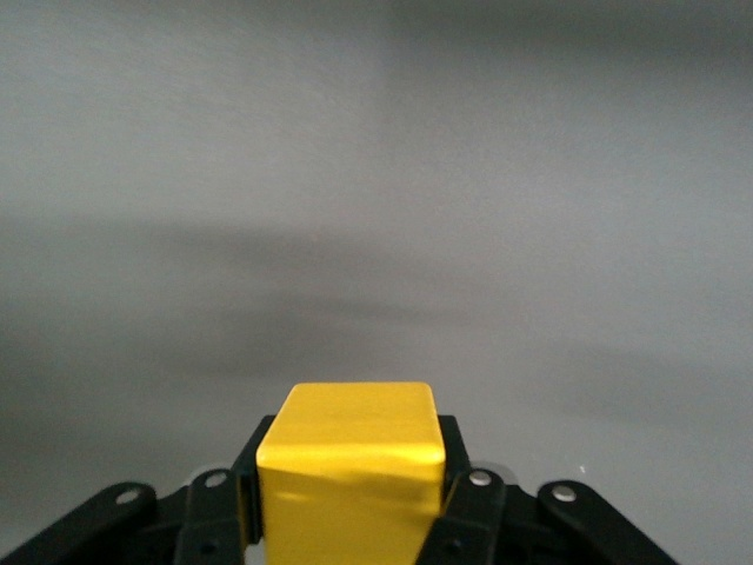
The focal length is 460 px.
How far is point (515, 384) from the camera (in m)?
0.35
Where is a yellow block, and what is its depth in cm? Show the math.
Position in the image: (351, 452)
Edges: (260, 473), (442, 473)
Apparent size = 442 − 260 = 182 px
Physical size ≈ 4.4 cm
Depth = focal length × physical size ÷ apparent size = 460 × 4.4 ÷ 182 = 11.1 cm
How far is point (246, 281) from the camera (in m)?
0.35
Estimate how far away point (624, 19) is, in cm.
28.7
